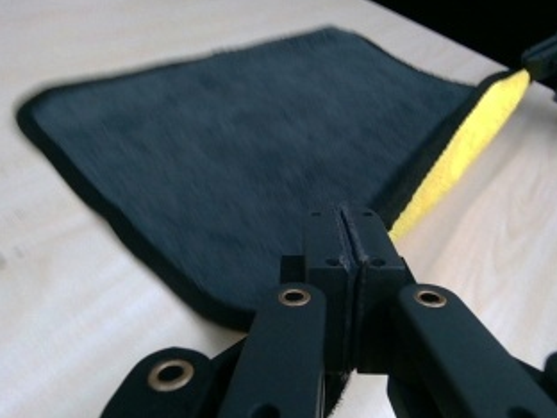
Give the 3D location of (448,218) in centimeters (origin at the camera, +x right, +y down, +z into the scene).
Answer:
(12.5, 0.7, 27.5)

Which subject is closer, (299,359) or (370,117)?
(299,359)

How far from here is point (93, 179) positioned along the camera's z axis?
0.779 ft

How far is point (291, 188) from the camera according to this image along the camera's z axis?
10.40 inches

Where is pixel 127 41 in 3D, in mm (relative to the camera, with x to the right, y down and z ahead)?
(-137, -153, 363)

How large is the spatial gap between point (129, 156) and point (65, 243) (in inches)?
2.97

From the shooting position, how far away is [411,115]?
36.9 cm

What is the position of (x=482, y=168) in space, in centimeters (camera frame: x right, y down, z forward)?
(18.0, -3.5, 32.9)

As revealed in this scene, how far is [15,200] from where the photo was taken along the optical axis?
0.216 m

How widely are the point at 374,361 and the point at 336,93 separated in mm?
326

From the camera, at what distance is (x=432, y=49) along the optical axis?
51.7cm

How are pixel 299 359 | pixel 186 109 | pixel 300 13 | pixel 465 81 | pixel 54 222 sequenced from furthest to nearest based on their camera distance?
pixel 300 13 > pixel 465 81 > pixel 186 109 > pixel 54 222 > pixel 299 359

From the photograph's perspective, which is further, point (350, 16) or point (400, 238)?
point (350, 16)

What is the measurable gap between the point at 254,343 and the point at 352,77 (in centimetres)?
38.5

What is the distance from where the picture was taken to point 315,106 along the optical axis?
345 millimetres

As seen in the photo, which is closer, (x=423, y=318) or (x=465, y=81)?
(x=423, y=318)

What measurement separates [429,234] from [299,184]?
0.314 feet

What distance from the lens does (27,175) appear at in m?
0.230

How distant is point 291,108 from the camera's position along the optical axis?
335 mm

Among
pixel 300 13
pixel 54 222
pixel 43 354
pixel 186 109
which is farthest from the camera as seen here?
pixel 300 13

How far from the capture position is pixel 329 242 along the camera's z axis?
90 mm

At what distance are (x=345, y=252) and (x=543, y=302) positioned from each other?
0.219 meters

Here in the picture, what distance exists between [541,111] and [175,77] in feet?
1.364
